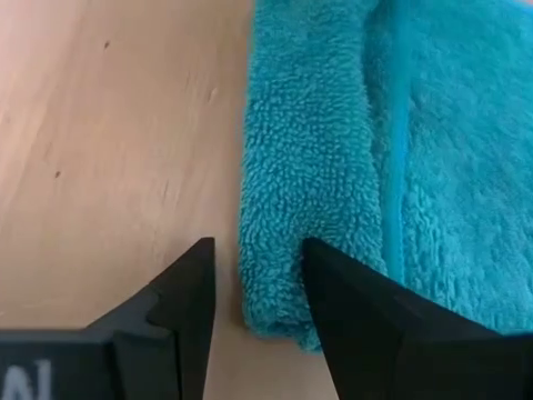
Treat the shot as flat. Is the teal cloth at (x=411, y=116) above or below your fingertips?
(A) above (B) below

(A) above

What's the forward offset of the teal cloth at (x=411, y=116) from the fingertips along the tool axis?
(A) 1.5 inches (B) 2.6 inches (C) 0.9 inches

(A) 1.5 inches

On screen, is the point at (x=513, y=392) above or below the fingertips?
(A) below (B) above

(A) below

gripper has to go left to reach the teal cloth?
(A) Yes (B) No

(B) No

